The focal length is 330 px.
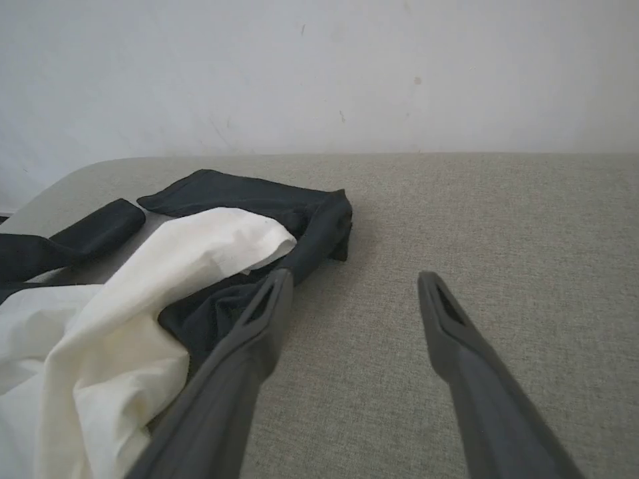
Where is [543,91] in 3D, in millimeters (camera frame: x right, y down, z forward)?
(283, -189, 385)

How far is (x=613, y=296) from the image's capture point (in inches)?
7.66

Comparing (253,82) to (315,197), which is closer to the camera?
(315,197)

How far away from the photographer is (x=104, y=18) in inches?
22.21

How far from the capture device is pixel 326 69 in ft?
1.579

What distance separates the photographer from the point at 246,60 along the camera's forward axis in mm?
522

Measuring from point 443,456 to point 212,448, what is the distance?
157 mm

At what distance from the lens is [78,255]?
1.115 ft

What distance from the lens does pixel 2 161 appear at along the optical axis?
1.117 metres

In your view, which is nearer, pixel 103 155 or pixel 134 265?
pixel 134 265

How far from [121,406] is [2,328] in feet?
0.429

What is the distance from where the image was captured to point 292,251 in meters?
0.235

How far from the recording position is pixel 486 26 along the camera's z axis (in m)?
0.362

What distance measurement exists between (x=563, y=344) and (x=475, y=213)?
129mm

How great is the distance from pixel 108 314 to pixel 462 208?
10.81 inches

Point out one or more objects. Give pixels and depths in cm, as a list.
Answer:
- garment (211, 240): 24.1 cm

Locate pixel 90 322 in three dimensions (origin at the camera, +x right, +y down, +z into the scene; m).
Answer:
(-0.131, 0.048, 0.200)

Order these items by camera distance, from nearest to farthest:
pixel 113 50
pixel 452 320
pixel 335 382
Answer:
pixel 452 320
pixel 335 382
pixel 113 50
